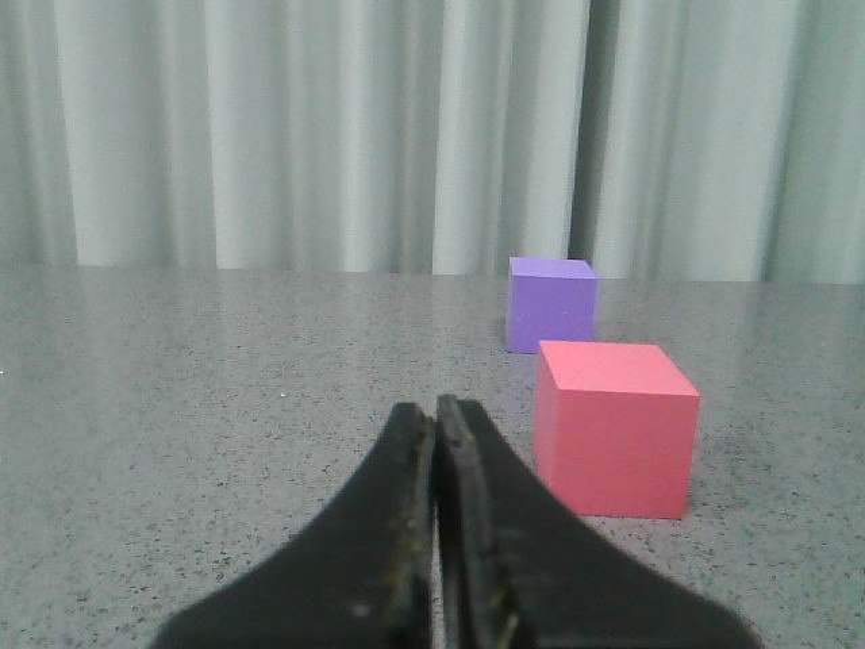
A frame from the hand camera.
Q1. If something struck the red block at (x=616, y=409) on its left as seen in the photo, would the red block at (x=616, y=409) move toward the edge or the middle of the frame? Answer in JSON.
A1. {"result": "the edge"}

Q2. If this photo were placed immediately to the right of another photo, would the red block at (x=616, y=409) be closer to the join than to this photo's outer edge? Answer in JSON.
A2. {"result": "no"}

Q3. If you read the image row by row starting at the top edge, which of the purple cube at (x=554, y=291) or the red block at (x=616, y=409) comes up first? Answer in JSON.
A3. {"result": "the purple cube"}

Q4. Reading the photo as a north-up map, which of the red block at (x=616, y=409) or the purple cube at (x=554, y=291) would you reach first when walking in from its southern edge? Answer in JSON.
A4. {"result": "the red block"}

